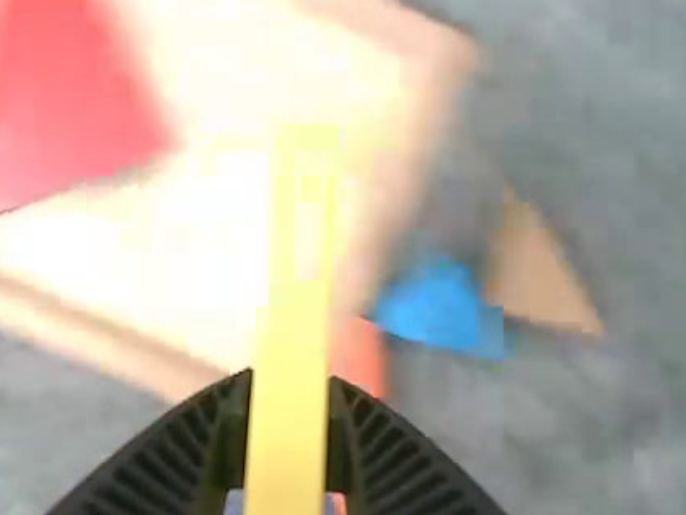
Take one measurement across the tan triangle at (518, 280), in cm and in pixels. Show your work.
Actual span ≈ 2.6 cm
Edge pixels: (487, 299), (564, 253)
Span in pixels = √((564 - 487)² + (299 - 253)²) = 90 px
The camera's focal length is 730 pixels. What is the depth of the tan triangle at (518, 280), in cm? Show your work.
Depth = focal length · actual span / span in pixels = 730 · 2.6 / 90 = 21.1 cm
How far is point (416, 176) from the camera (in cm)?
20.5
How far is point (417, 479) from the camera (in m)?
0.10
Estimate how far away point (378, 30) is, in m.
0.19
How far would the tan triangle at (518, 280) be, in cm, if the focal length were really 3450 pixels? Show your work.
Depth = focal length · actual span / span in pixels = 3450 · 2.6 / 90 = 99.7 cm
